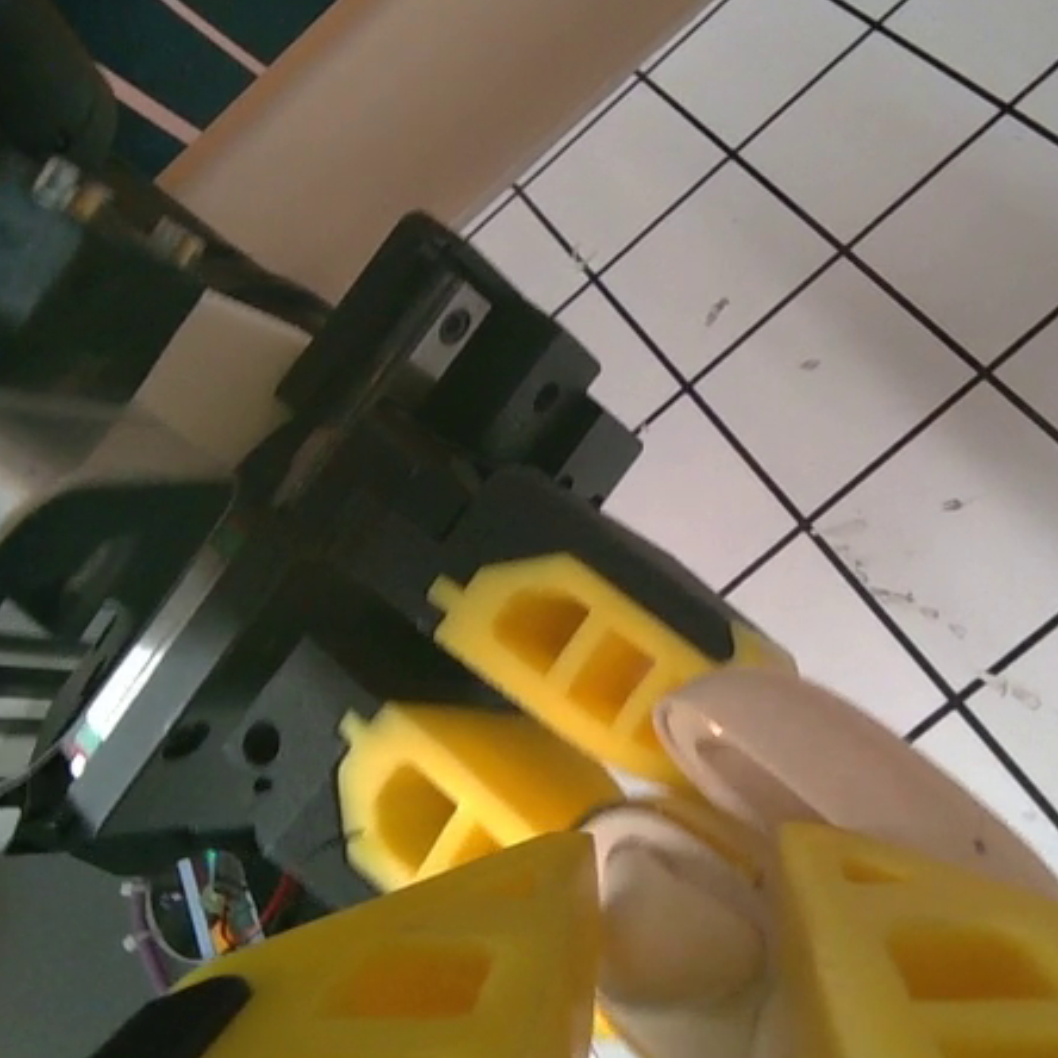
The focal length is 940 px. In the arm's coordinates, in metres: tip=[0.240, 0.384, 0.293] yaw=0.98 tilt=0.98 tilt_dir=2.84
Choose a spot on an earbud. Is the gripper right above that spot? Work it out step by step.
Earbud: pixel (677, 935)
Where the gripper would land: (689, 877)
Error right in the picture ≈ -0.002 m
Error up in the picture ≈ -0.005 m
Picture right, in the arm's axes = (cos(yaw), sin(yaw)) = (cos(0.98), sin(0.98)) = (0.557, 0.830)
Picture up, in the arm's axes = (-sin(yaw), cos(yaw)) = (-0.830, 0.557)
Move = error right · picture right + error up · picture up = -0.002 · (0.557, 0.830) + (-0.005) · (-0.830, 0.557) = (0.003, -0.004) m
New position = tip + move = (0.240, 0.384) + (0.003, -0.004) = (0.243, 0.380) m
Length of the move = √(0.003² + (-0.004)²) = 0.005 m
Lined up (within 0.02 m)? 0.005 < 0.02, so yes
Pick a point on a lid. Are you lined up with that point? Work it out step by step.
Lid: pixel (856, 773)
Where the gripper would land: (689, 877)
Error right in the picture ≈ 0.017 m
Error up in the picture ≈ 0.009 m
Picture right, in the arm's axes = (cos(yaw), sin(yaw)) = (cos(0.98), sin(0.98)) = (0.557, 0.830)
Picture up, in the arm's axes = (-sin(yaw), cos(yaw)) = (-0.830, 0.557)
Move = error right · picture right + error up · picture up = 0.017 · (0.557, 0.830) + 0.009 · (-0.830, 0.557) = (0.002, 0.019) m
New position = tip + move = (0.240, 0.384) + (0.002, 0.019) = (0.242, 0.403) m
Length of the move = √(0.002² + 0.019²) = 0.019 m
Lined up (within 0.02 m)? 0.019 < 0.02, so yes
